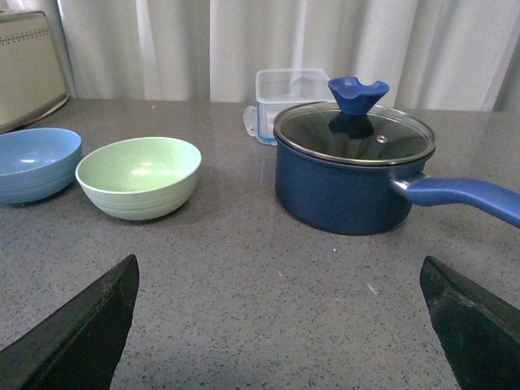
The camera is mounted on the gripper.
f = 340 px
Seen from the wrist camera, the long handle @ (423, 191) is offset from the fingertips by 14cm right.
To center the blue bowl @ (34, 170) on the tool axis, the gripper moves 23cm left and 9cm down.
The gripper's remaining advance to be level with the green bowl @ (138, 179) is 30cm.
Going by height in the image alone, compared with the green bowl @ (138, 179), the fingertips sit lower.
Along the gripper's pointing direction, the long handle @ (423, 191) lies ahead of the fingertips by 17cm.
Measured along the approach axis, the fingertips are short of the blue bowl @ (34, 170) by 24cm.
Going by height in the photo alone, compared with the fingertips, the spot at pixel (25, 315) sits lower.
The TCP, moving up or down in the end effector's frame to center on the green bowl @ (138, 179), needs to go 14cm down.
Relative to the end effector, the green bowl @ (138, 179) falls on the left.
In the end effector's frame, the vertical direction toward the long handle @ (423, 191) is down.
